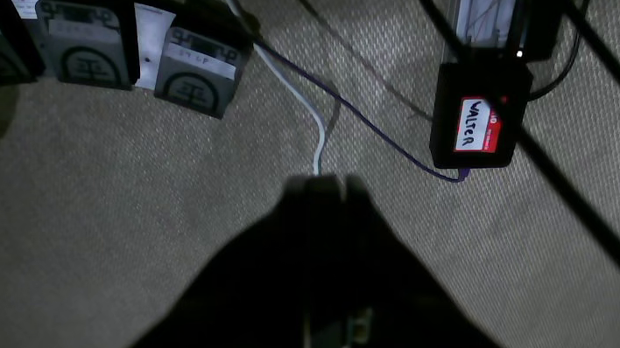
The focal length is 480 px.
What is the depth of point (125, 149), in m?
0.58
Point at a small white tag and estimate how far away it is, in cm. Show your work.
Pixel: (175, 52)
Opposite edges: (166, 48), (235, 73)
Span in the image = √((235 − 166)² + (73 − 48)²) = 73 px
Actual span ≈ 7.4 cm
Distance = focal length × actual span / span in the image = 480 × 7.4 / 73 = 48.7 cm
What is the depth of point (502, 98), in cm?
50.2
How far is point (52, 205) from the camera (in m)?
0.64
